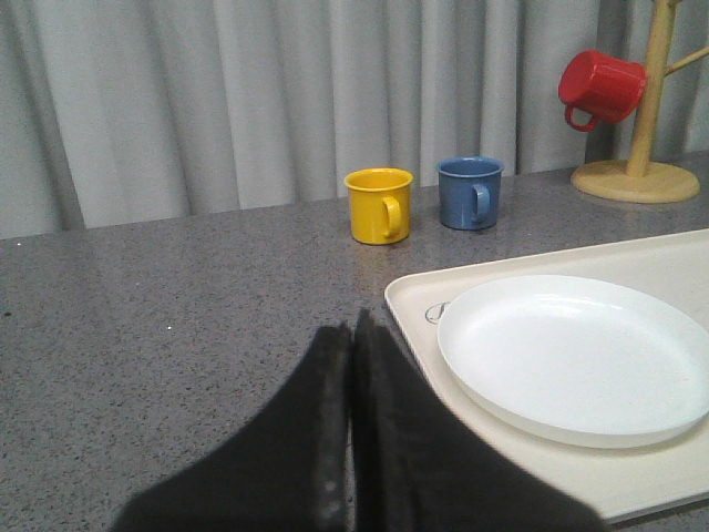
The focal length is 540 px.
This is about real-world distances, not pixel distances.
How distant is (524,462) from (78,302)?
0.443 m

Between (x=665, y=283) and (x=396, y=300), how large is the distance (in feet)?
0.810

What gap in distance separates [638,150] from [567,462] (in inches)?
21.70

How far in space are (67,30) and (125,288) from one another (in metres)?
0.321

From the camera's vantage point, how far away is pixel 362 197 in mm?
602

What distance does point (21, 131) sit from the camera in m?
0.676

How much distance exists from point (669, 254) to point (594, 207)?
0.149m

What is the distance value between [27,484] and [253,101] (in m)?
0.509

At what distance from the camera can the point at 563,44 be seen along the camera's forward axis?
785 millimetres

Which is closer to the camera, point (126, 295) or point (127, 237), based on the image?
point (126, 295)

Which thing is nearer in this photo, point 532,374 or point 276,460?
point 276,460

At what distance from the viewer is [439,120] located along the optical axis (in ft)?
2.542

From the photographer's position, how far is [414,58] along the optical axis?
758 millimetres

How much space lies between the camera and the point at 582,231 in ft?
2.054

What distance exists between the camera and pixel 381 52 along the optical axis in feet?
2.436

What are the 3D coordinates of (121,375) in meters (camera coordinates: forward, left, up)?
(0.426, 0.182, -0.104)

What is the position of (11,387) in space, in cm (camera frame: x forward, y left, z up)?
(42.1, 26.4, -11.2)

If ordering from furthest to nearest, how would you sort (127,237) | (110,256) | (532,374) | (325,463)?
(127,237), (110,256), (532,374), (325,463)

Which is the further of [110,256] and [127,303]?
[110,256]

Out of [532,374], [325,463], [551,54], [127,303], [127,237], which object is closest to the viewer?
[325,463]

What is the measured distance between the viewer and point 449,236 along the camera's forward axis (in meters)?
0.634

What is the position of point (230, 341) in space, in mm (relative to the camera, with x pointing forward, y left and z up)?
(459, 105, -85)

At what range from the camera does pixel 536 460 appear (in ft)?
1.051
